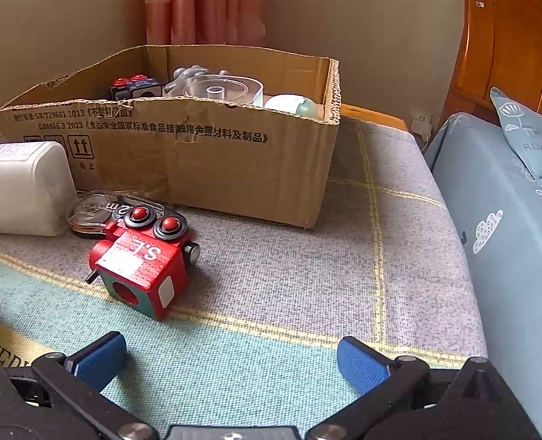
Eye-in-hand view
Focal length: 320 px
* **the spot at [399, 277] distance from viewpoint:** 7.8 inches
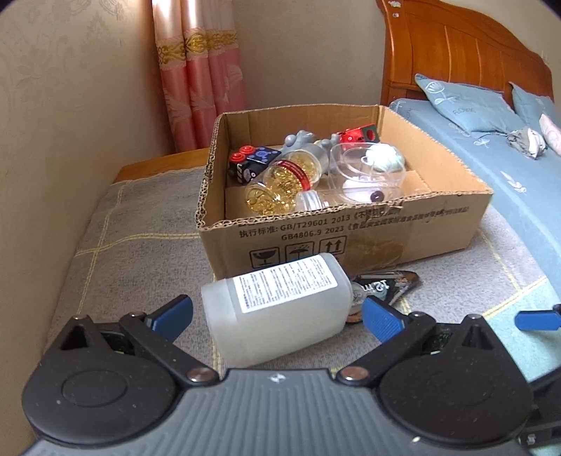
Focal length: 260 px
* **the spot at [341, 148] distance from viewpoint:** 10.4 inches
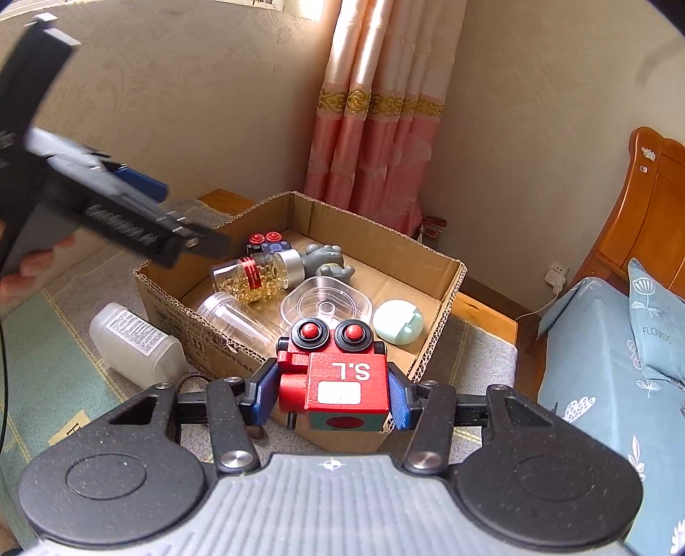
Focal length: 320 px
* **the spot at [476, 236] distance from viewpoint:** 49.3 inches
